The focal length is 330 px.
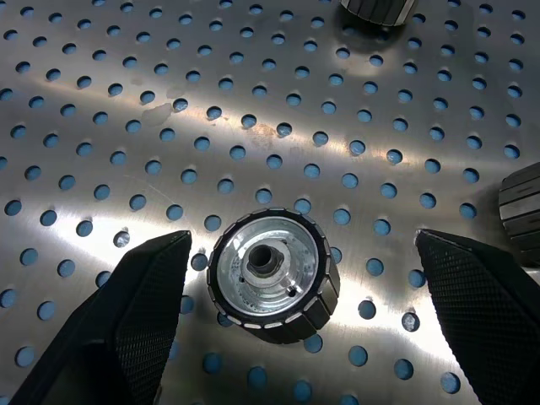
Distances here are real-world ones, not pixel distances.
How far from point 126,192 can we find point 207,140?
40 mm

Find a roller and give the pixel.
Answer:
(272,274)

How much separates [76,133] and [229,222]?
0.258 feet

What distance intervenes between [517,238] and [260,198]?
0.319ft

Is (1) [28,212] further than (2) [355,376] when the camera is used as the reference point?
Yes

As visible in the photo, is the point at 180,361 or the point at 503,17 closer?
the point at 180,361

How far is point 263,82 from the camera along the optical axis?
15.5 centimetres

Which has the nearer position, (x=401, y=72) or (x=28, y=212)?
(x=28, y=212)

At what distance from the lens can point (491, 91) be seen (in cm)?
15.4

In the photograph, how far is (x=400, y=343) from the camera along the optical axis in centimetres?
11.4

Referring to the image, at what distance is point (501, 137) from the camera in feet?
0.475

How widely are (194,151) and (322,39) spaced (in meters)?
0.086

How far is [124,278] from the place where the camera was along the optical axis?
0.234 ft

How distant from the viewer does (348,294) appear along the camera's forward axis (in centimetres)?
12.0

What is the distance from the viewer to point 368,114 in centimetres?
14.9

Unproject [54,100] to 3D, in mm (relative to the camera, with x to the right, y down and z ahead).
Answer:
(-95, -45, 151)

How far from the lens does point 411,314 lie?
11.8 cm

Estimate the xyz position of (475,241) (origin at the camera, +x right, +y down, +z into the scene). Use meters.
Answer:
(0.054, 0.010, 0.084)
